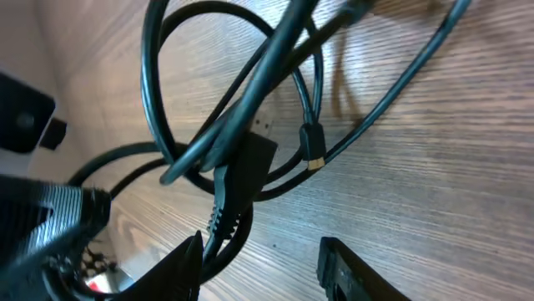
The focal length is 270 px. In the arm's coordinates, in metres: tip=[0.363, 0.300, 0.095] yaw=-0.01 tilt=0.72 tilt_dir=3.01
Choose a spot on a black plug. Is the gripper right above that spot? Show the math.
Black plug: pixel (240, 180)
Where the gripper would land: (375, 162)
Offset right in the picture ≈ -0.012 m
Offset up in the picture ≈ 0.022 m, after correcting for the viewing angle (in raw pixels, the point is below the landing spot)
Picture right, in the arm's axes = (cos(yaw), sin(yaw)) = (cos(-0.01), sin(-0.01)) = (1.000, -0.010)
Picture up, in the arm's axes = (-sin(yaw), cos(yaw)) = (0.010, 1.000)
Move = offset right × picture right + offset up × picture up = -0.012 × (1.000, -0.010) + 0.022 × (0.010, 1.000) = (-0.012, 0.022) m
Goal = tip + move = (0.363, 0.300) + (-0.012, 0.022) = (0.351, 0.322) m
Distance to move = √((-0.012)² + 0.022²) = 0.025 m
Lined up (within 0.02 m)? 0.025 ≥ 0.02, so no
